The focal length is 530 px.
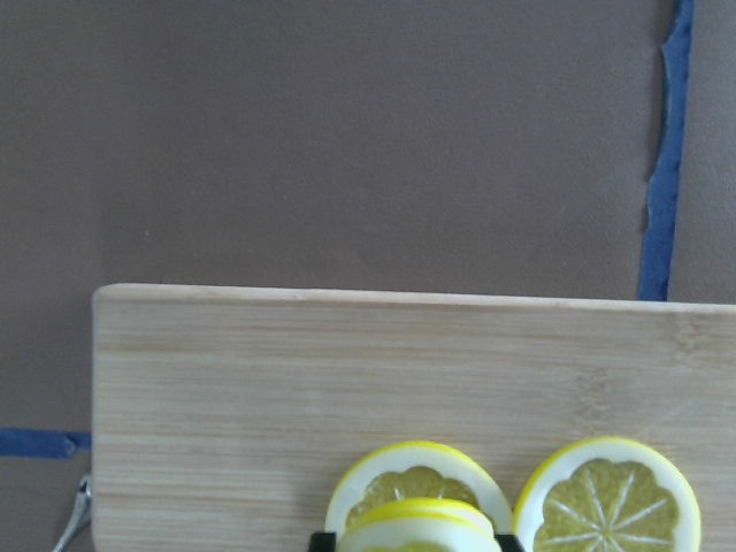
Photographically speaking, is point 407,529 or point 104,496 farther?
point 104,496

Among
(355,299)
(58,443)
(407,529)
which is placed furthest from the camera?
(58,443)

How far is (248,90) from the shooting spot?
176 mm

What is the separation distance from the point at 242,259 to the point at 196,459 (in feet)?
0.21

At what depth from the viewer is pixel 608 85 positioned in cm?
17.3

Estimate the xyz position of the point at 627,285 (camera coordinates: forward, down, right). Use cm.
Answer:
(17.7, 0.4, 8.6)

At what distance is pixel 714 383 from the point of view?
6.41 inches

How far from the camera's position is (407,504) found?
0.14m

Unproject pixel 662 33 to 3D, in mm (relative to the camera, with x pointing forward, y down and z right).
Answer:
(172, -78, 95)

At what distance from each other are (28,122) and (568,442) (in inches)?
8.05

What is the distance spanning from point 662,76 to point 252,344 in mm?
158

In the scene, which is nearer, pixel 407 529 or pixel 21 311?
pixel 407 529

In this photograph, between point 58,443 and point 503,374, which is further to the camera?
point 58,443

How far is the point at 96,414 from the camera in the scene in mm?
166

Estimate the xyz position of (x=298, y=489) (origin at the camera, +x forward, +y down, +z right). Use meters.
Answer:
(0.167, 0.068, -0.022)

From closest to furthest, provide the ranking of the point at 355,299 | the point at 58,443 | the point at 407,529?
the point at 407,529, the point at 355,299, the point at 58,443

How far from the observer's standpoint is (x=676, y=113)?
0.569ft

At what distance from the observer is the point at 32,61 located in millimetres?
176

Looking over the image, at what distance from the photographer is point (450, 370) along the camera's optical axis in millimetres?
164

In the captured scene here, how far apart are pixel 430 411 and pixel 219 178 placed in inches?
4.03

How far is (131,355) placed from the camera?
165mm

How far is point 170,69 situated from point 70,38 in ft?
0.12

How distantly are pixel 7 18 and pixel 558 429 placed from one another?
0.22 m
